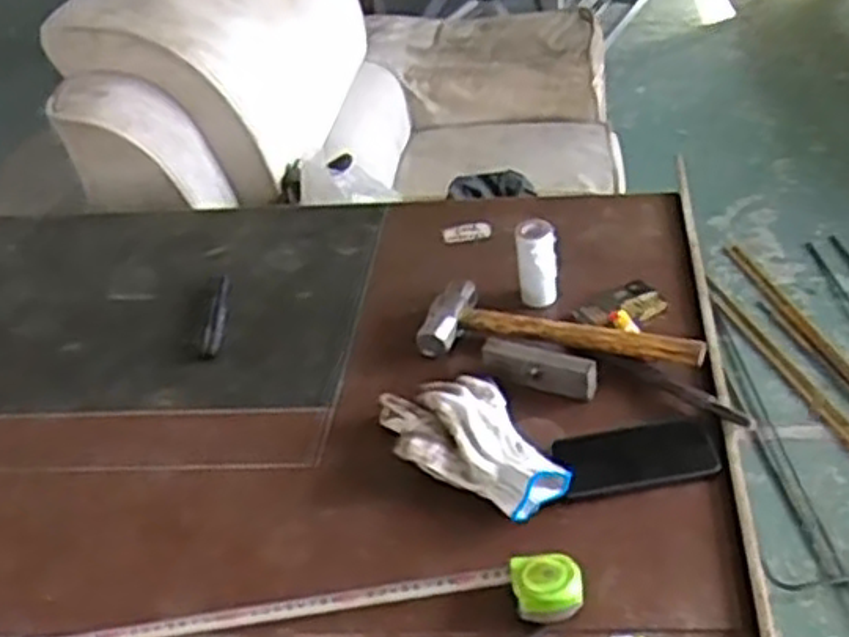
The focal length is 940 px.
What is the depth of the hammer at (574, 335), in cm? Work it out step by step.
Edges: (416, 333), (705, 344)
Actual size across the view ≈ 32.0 cm
Size in pixels = √((705 − 416)² + (344 − 333)²) = 289 px
Depth = focal length × actual size / size in pixels = 940 × 32.0 / 289 = 104.1 cm
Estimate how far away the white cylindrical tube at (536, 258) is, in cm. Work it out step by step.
Edges: (534, 218), (541, 309)
Actual size across the view ≈ 10.8 cm
Size in pixels = √((541 − 534)² + (309 − 218)²) = 91 px
Depth = focal length × actual size / size in pixels = 940 × 10.8 / 91 = 111.6 cm
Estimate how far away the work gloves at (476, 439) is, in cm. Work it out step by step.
Edges: (381, 394), (566, 494)
Actual size across the view ≈ 20.5 cm
Size in pixels = √((566 − 381)² + (494 − 394)²) = 210 px
Depth = focal length × actual size / size in pixels = 940 × 20.5 / 210 = 91.8 cm
